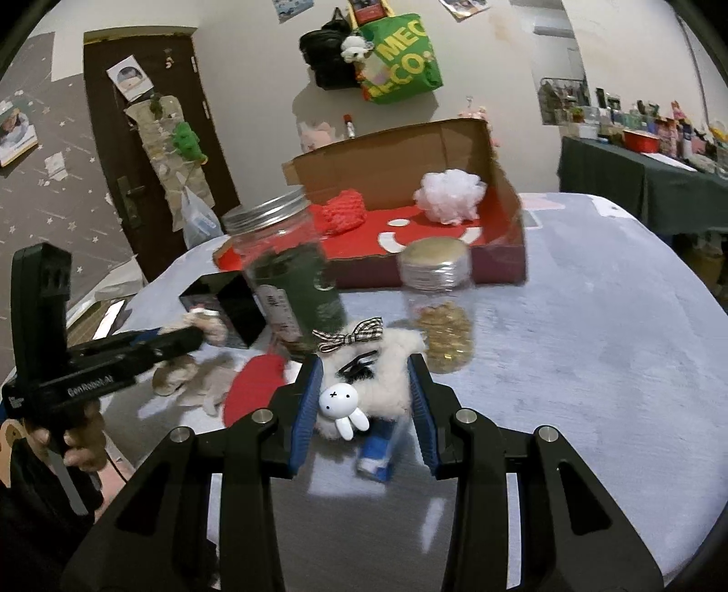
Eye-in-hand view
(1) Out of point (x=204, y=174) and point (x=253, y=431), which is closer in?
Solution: point (x=253, y=431)
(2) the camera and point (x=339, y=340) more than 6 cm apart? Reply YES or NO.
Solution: YES
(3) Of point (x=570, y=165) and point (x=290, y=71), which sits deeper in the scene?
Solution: point (x=290, y=71)
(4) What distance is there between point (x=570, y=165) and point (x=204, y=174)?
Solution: 184 cm
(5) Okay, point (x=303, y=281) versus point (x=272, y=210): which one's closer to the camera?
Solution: point (x=272, y=210)
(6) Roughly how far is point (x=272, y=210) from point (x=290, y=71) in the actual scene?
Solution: 146 cm
